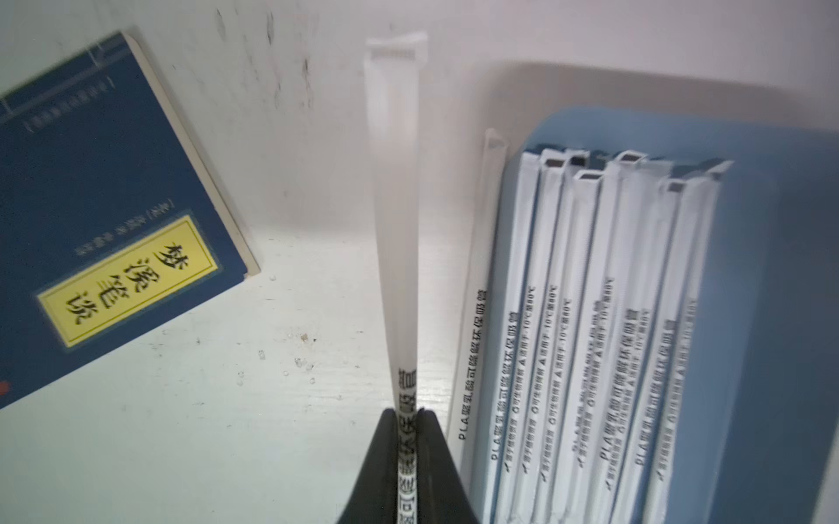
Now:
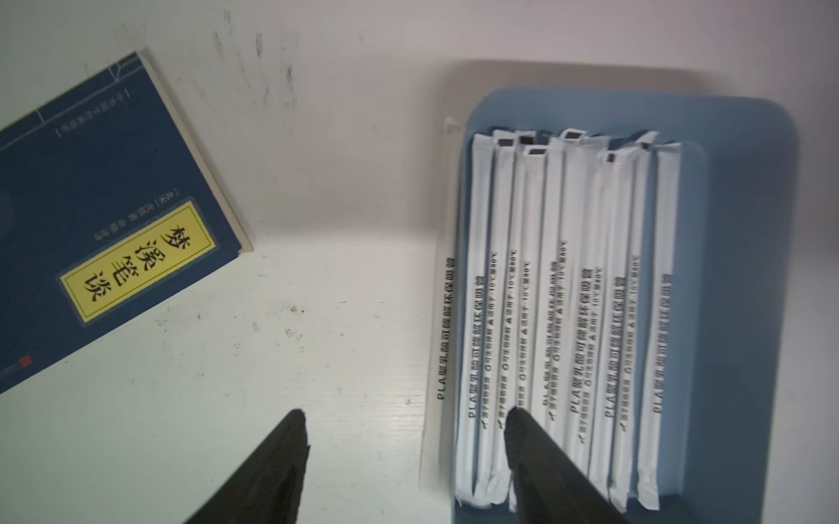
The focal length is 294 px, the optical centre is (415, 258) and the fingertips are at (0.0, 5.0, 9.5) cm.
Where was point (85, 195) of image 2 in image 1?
[65, 203]
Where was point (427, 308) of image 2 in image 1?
[452, 340]
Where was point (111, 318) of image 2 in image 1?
[98, 343]
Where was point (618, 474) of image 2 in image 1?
[649, 523]
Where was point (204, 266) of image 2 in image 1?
[204, 290]
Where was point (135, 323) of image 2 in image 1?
[126, 348]
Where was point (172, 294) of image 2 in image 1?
[168, 319]
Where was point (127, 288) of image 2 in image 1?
[116, 311]
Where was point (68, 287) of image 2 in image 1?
[47, 308]
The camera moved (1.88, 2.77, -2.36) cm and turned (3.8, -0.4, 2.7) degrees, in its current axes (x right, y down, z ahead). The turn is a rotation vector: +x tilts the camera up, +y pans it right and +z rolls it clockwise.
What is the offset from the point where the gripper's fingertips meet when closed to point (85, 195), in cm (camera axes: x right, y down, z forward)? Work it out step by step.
Same point in image 1: (65, 203)
Lens distortion: small
Corrected for the turn = (65, 203) rotated by (-3.8, 0.4, -2.7) degrees = (71, 239)
Shift in y = 239 - 195 = 44 px
Pixels from centre = 239 - 258 = -19 px
Depth = (focal length * move down - pixels from centre * move ahead) / shift = (294 * 2.77 - (-19) * (-2.36)) / 44 = (814.38 - 44.84) / 44 = 769.54 / 44 = 17.5 cm
Right of the camera ~ -19.7 cm
Down from the camera ~ -3.5 cm
Offset = (right, down, depth) - fingertips = (-19.7, -3.5, 17.5) - (0.0, 5.0, 9.5) = (-19.7, -8.5, 8.0) cm
Is that point where the fingertips would close? no
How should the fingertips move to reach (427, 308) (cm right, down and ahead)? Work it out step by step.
Same point in image 1: (452, 340)
Lens distortion: small
Corrected for the turn = (452, 340) rotated by (-3.8, 0.4, -2.7) degrees = (459, 360)
Shift in y = 360 - 308 = 52 px
Pixels from centre = 360 - 258 = 102 px
Depth = (focal length * move down - pixels from centre * move ahead) / shift = (294 * 2.77 - 102 * (-2.36)) / 52 = (814.38 - (-240.72)) / 52 = 1055.1 / 52 = 20.3 cm
Right of the camera ~ 0.8 cm
Down from the camera ~ 3.2 cm
Offset = (right, down, depth) - fingertips = (0.8, 3.2, 20.3) - (0.0, 5.0, 9.5) = (0.8, -1.8, 10.8) cm
Is that point where the fingertips would close? no
